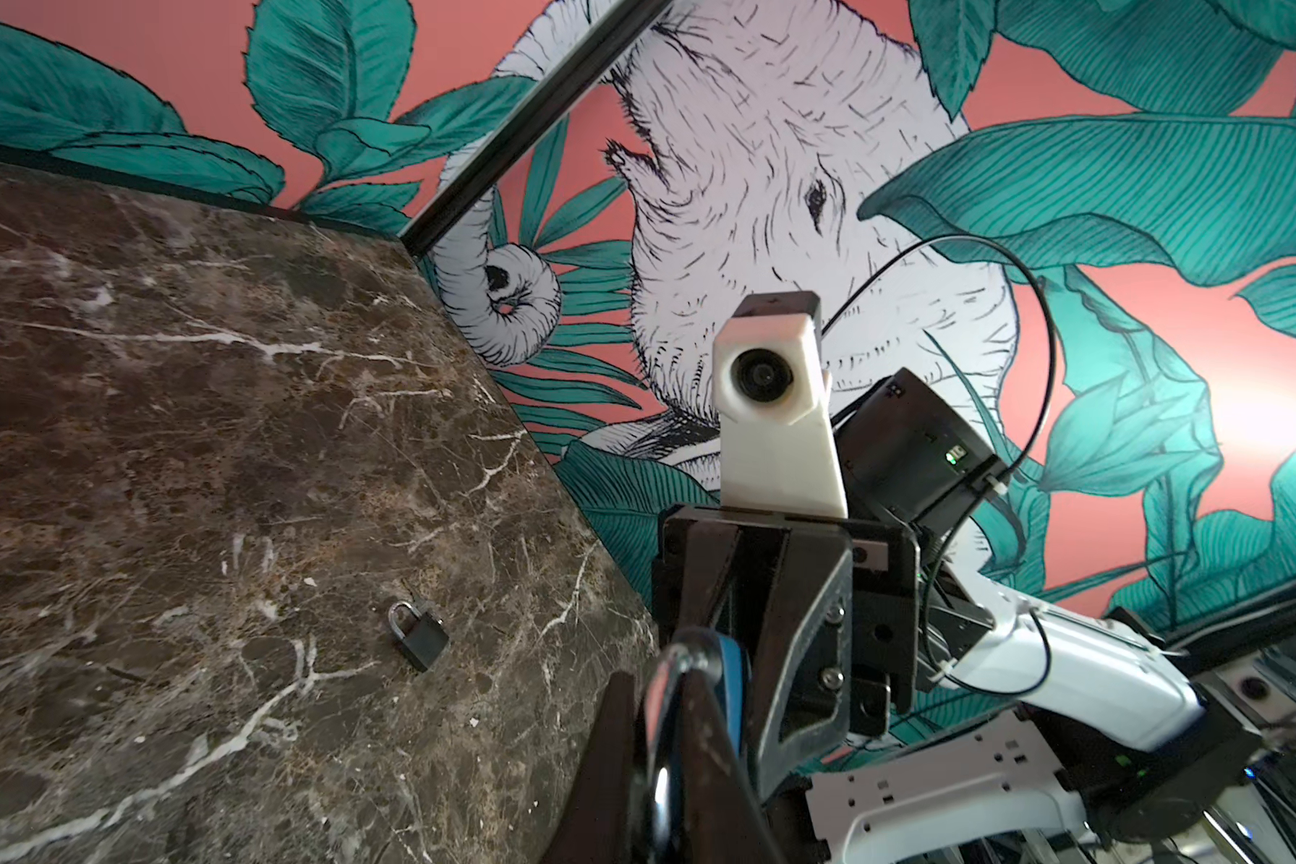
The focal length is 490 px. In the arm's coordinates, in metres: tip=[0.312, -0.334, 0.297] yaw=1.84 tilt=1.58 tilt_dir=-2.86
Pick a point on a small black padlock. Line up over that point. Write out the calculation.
Small black padlock: at (424, 640)
Spot straight below the gripper: (649, 699)
Offset right in the picture ≈ 0.060 m (measured parallel to the ground, though from here the point appears left of the landing spot)
Offset up in the picture ≈ 0.205 m
Picture right, in the arm's axes = (cos(yaw), sin(yaw)) = (cos(1.84), sin(1.84)) = (-0.266, 0.964)
Picture up, in the arm's axes = (-sin(yaw), cos(yaw)) = (-0.964, -0.266)
Move = offset right × picture right + offset up × picture up = 0.060 × (-0.266, 0.964) + 0.205 × (-0.964, -0.266) = (-0.214, 0.003) m
Goal = tip + move = (0.312, -0.334) + (-0.214, 0.003) = (0.098, -0.331) m
Length of the move = √((-0.214)² + 0.003²) = 0.214 m
Already lined up (within 0.02 m)? 0.214 ≥ 0.02, so no
